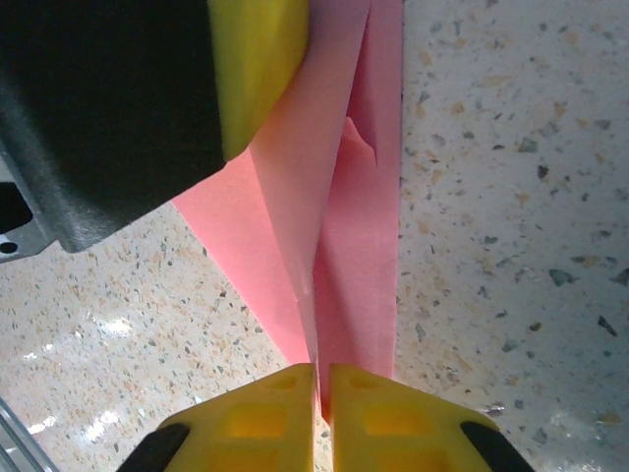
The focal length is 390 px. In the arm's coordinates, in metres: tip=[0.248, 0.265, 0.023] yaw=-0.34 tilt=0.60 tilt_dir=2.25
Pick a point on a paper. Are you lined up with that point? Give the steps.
Paper: pixel (364, 247)
Where the gripper would land if lowered vertically: (341, 364)
Gap right in the picture ≈ 0.006 m
Gap up in the picture ≈ 0.032 m
Picture right, in the arm's axes = (cos(yaw), sin(yaw)) = (cos(-0.34), sin(-0.34)) = (0.943, -0.333)
Picture up, in the arm's axes = (-sin(yaw), cos(yaw)) = (0.333, 0.943)
Move = gap right × picture right + gap up × picture up = 0.006 × (0.943, -0.333) + 0.032 × (0.333, 0.943) = (0.016, 0.028) m
Target = tip + move = (0.248, 0.265) + (0.016, 0.028) = (0.264, 0.293) m
Length of the move = √(0.016² + 0.028²) = 0.032 m
Lined up (within 0.02 m)? 0.032 ≥ 0.02, so no
